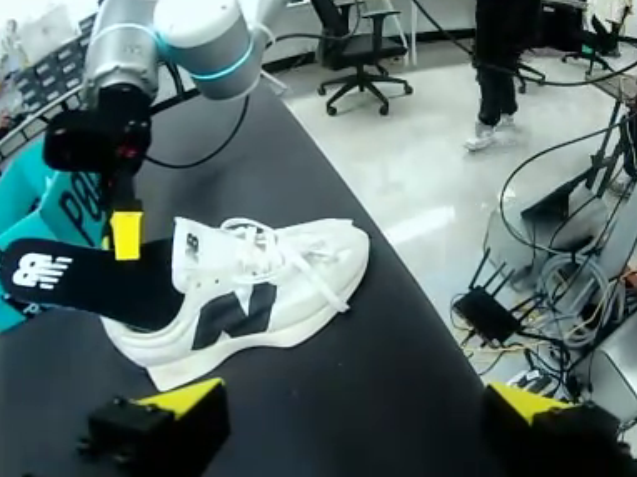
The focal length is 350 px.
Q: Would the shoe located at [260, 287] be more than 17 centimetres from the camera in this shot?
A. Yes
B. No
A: A
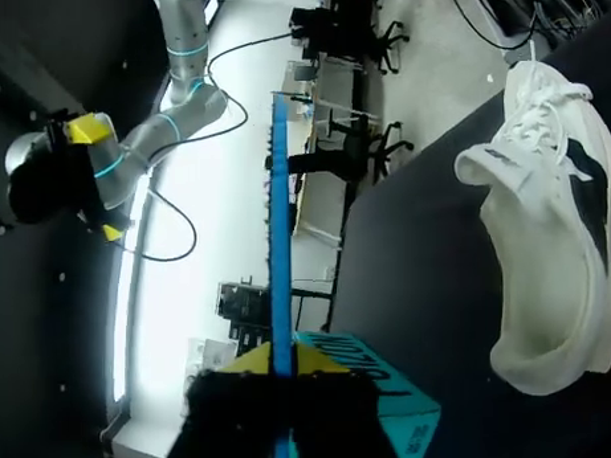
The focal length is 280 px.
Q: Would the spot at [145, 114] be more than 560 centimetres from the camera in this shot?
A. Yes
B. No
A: B
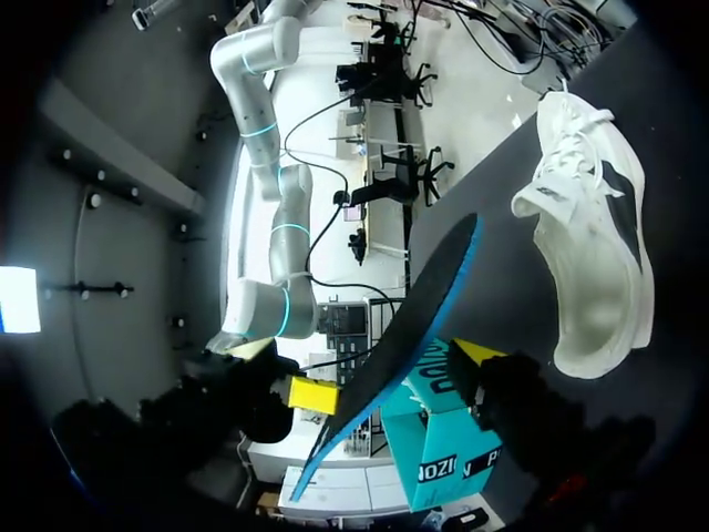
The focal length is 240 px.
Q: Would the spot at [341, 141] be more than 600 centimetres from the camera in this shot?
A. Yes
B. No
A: B
